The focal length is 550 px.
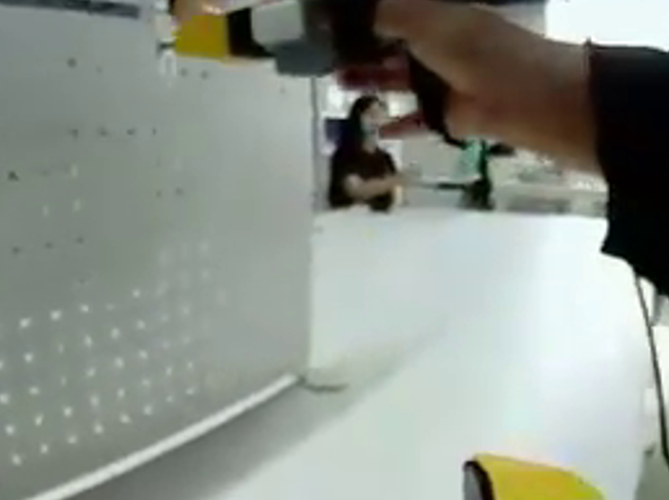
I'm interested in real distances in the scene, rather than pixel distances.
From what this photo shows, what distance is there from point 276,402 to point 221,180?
0.797 feet

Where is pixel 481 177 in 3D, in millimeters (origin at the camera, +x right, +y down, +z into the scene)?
(631, -296, 2281)

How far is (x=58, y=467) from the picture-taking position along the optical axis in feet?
1.191

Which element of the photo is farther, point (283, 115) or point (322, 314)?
point (322, 314)

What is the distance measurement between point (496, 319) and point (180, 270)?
54.3 cm

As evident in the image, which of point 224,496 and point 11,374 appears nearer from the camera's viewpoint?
point 11,374

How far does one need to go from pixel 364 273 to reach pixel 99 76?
0.831m

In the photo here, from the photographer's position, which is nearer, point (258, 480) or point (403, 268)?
point (258, 480)

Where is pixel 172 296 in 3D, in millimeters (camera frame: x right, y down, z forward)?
(-136, 40, 450)

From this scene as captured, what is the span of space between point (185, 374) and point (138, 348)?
0.212 feet

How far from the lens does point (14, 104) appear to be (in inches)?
12.10

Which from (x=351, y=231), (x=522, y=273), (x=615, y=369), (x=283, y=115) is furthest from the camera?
(x=351, y=231)

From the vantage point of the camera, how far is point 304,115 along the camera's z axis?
590 millimetres

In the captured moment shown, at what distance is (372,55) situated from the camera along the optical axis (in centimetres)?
29.2

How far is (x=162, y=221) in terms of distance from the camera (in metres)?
0.431

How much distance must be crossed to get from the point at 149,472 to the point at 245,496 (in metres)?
0.088

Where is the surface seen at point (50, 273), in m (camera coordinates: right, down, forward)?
(-0.195, 0.018, 0.346)

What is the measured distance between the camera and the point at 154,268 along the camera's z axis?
1.409 feet

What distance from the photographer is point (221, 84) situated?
47.4 centimetres

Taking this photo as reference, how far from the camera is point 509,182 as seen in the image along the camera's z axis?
3399 mm

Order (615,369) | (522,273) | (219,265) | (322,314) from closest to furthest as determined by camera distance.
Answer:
(219,265) < (615,369) < (322,314) < (522,273)

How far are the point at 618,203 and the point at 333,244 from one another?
1207 millimetres

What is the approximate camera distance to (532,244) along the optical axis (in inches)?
56.52
